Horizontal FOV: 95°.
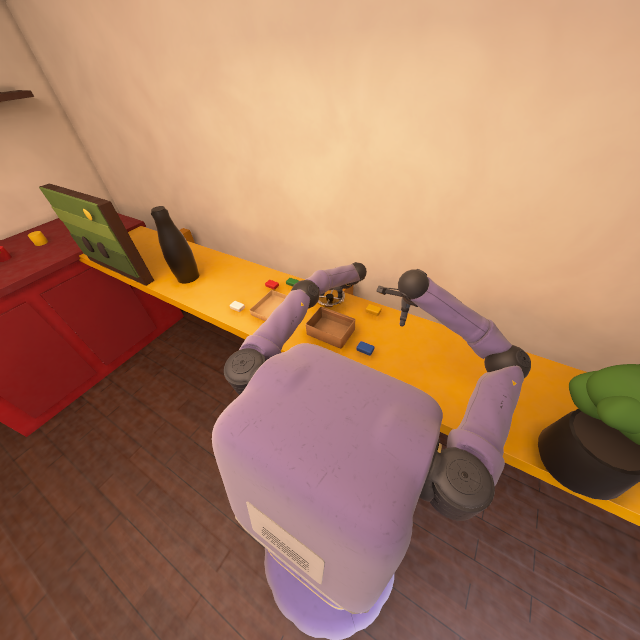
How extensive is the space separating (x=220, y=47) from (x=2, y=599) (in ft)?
8.280

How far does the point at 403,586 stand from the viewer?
1254 millimetres

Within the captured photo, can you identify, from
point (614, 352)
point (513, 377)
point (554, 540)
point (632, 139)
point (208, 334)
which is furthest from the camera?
point (208, 334)

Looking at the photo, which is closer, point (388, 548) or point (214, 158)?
point (388, 548)

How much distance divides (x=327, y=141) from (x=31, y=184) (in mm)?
2086

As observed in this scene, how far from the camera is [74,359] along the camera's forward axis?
6.267 feet

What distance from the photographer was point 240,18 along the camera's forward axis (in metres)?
1.036

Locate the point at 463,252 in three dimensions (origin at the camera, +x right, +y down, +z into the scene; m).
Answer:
(0.561, -0.264, 1.139)

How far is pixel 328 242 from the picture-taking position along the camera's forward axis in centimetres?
146.1

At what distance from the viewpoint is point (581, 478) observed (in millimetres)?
681

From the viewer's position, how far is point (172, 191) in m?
1.870

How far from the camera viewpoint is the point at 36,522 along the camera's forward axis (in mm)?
1500

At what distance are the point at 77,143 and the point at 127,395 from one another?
70.97 inches

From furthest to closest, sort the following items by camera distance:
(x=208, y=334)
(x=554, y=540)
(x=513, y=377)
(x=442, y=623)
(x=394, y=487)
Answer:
(x=208, y=334) > (x=554, y=540) > (x=442, y=623) > (x=513, y=377) > (x=394, y=487)

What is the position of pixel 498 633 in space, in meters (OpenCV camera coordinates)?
(0.700, 1.230, 1.143)

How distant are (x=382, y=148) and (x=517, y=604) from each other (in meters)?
1.890

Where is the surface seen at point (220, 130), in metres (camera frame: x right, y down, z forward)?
(-0.471, -0.898, 1.380)

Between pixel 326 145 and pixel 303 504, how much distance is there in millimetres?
1208

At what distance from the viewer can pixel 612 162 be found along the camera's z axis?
78.1 centimetres

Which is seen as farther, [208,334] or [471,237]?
[208,334]

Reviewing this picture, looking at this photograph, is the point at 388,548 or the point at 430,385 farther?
the point at 430,385

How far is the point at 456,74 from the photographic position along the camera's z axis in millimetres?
833

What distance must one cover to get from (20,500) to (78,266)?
1.327 m
